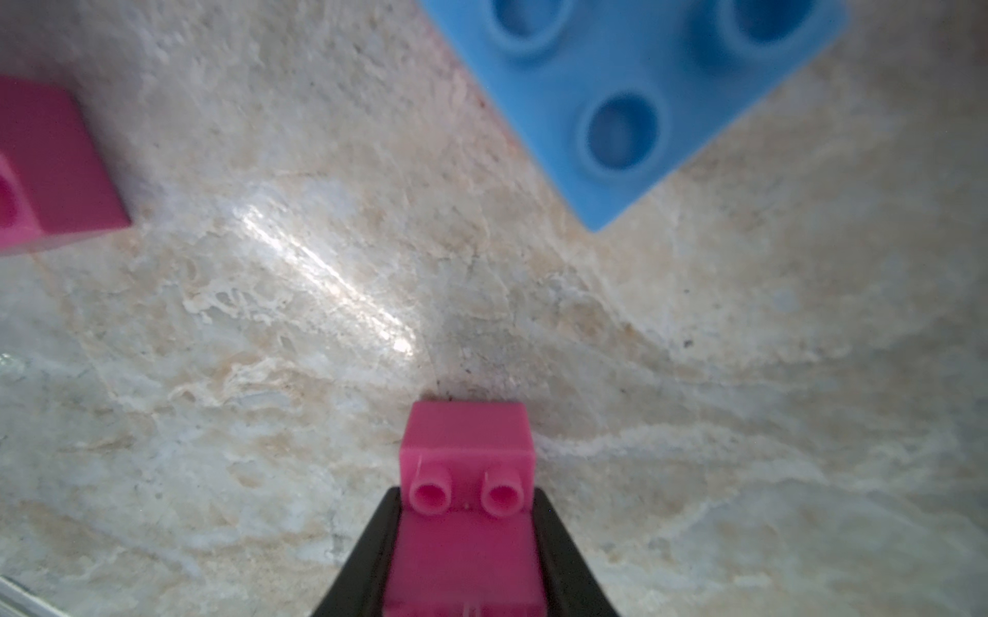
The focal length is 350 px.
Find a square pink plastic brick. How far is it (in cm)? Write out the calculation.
Position in the image: (80, 209)
Opposite edges: (65, 91), (65, 242)
Span in pixels = 242 − 91 = 151 px
Physical span ≈ 3.5 cm
Distance from the camera = focal length × physical span ÷ span in pixels = 350 × 3.5 ÷ 151 = 8.1 cm
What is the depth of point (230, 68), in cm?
7.9
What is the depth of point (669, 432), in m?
0.096
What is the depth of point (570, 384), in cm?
9.4
